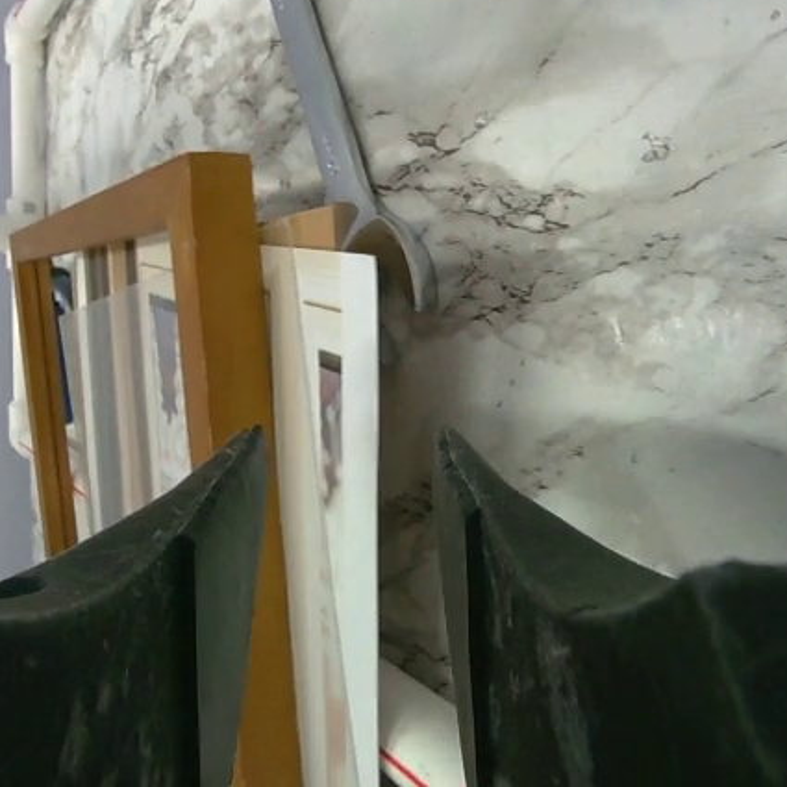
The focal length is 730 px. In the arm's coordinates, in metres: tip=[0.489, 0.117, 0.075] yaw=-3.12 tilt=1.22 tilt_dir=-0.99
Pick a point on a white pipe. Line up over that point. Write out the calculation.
White pipe: at (417, 721)
Going straight down, the gripper lands at: (546, 430)
Offset right in the image ≈ -0.034 m
Offset up in the image ≈ -0.079 m
Image right, in the arm's axes = (cos(yaw), sin(yaw)) = (cos(-3.12), sin(-3.12)) = (-1.000, -0.022)
Image up, in the arm's axes = (-sin(yaw), cos(yaw)) = (0.022, -1.000)
Move = offset right × image right + offset up × image up = -0.034 × (-1.000, -0.022) + (-0.079) × (0.022, -1.000) = (0.032, 0.080) m
Target = tip + move = (0.489, 0.117) + (0.032, 0.080) = (0.521, 0.197) m
Distance to move = √(0.032² + 0.080²) = 0.086 m
Lined up before moving (within 0.02 m)? 0.086 ≥ 0.02, so no
